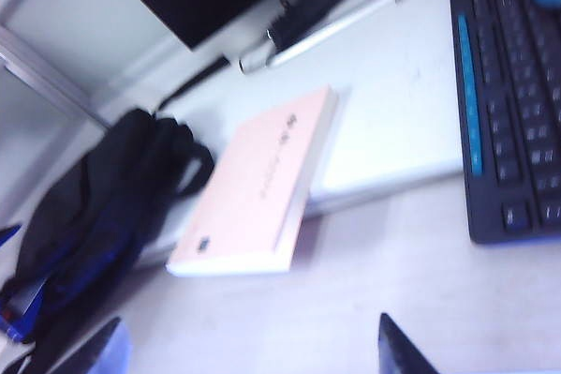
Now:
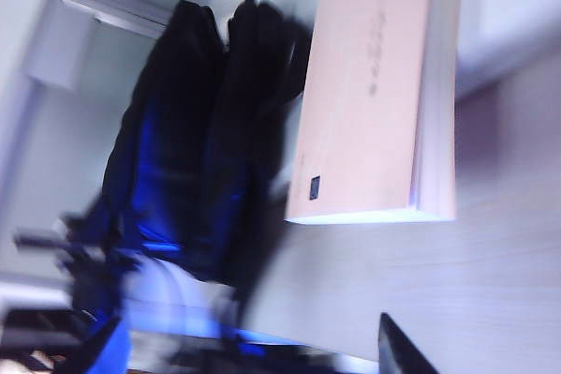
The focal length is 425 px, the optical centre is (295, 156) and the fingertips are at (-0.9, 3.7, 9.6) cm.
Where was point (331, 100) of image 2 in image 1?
[229, 196]
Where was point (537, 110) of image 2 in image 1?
[338, 233]
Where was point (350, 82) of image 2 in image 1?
[248, 188]
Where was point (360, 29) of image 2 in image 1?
[261, 162]
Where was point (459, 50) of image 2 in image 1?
[310, 189]
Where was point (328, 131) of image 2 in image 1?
[223, 212]
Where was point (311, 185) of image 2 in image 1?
[200, 241]
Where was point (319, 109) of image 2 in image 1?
[217, 199]
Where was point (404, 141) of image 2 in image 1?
[276, 222]
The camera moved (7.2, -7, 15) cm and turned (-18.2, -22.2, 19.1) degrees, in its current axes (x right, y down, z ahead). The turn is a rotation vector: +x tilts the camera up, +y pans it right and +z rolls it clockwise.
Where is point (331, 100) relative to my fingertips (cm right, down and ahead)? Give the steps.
Match in image 1: (229, 196)
Lens distortion: small
Corrected for the turn = (229, 196) rotated by (18.2, 22.2, -19.1) degrees = (389, 51)
Disparity in x = 389 − 331 = 58 px
Pixels from centre = 389 − 295 = 94 px
Depth = (focal length × move right − pixels from centre × move ahead) / disparity = (425 × 7.2 − 94 × 15) / 58 = (3060 − 1410) / 58 = 1650 / 58 = 28.4 cm
Right of the camera = (x − centre x) × depth / focal length = (331 − 295) × 28.4 / 425 = 2.4 cm
Down from the camera = (y − centre y) × depth / focal length = (100 − 156) × 28.4 / 425 = -3.7 cm
Offset = (right, down, depth) − fingertips = (2.4, -3.7, 28.4) − (-0.9, 3.7, 9.6) = (3.3, -7.4, 18.8) cm
Between the fingers? no
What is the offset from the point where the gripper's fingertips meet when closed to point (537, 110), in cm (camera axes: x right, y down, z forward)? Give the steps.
Match in image 1: (338, 233)
Lens distortion: small
Corrected for the turn = (338, 233) rotated by (18.2, 22.2, -19.1) degrees = (522, 47)
Disparity in y = 47 − 110 = -63 px
Pixels from centre = 47 − 156 = -109 px
Depth = (focal length × move down − pixels from centre × move ahead) / disparity = (425 × (-7) − (-109) × 15) / (-63) = (-2975 − (-1635)) / (-63) = -1340 / (-63) = 21.3 cm
Right of the camera = (x − centre x) × depth / focal length = (537 − 295) × 21.3 / 425 = 12.1 cm
Down from the camera = (y − centre y) × depth / focal length = (110 − 156) × 21.3 / 425 = -2.3 cm
Offset = (right, down, depth) − fingertips = (12.1, -2.3, 21.3) − (-0.9, 3.7, 9.6) = (13.0, -6.0, 11.7) cm
Between the fingers? no
